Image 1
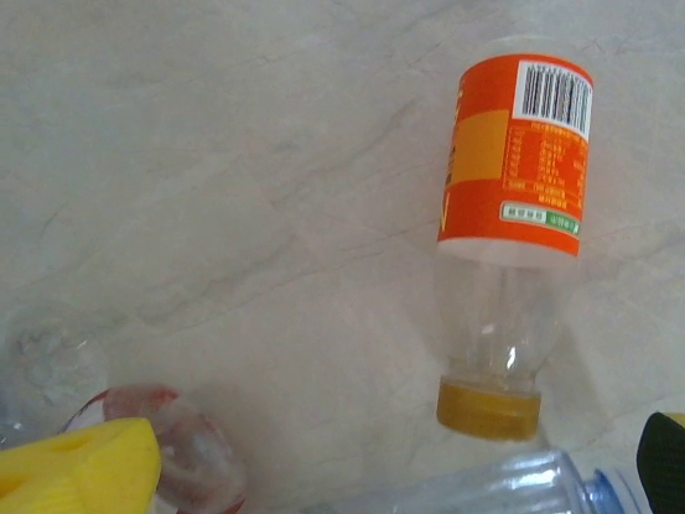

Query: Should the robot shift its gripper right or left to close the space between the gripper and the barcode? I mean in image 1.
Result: right
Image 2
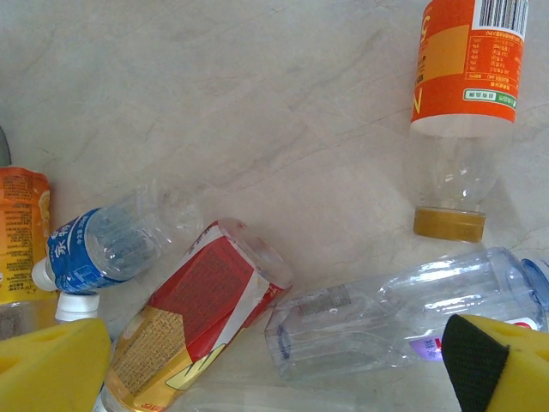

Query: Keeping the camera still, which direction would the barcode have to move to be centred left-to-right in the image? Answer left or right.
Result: left
